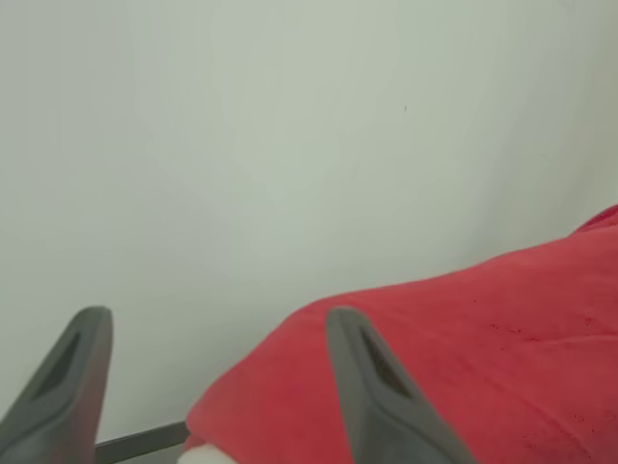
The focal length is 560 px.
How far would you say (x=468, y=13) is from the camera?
0.966 metres

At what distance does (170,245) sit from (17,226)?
0.205 metres

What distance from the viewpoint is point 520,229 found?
1.364 metres

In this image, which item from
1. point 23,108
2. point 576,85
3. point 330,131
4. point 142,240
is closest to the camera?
point 23,108

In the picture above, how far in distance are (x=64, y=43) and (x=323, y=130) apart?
1.312 ft

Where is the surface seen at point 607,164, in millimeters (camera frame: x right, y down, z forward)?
(755, -172, 1539)

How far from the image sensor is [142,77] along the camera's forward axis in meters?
0.631

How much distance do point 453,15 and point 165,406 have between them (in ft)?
2.530

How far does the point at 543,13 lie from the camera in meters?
1.102

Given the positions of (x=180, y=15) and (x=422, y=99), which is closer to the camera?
(x=180, y=15)

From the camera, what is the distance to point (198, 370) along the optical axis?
2.779ft

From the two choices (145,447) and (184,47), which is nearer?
(184,47)

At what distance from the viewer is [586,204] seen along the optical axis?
5.072 ft

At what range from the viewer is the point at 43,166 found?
588 millimetres

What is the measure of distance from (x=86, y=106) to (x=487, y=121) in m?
0.781

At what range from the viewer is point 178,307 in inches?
30.81

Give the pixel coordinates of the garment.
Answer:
(526,419)

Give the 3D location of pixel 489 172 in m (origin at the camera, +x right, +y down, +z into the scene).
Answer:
(0.358, -0.120, 1.190)
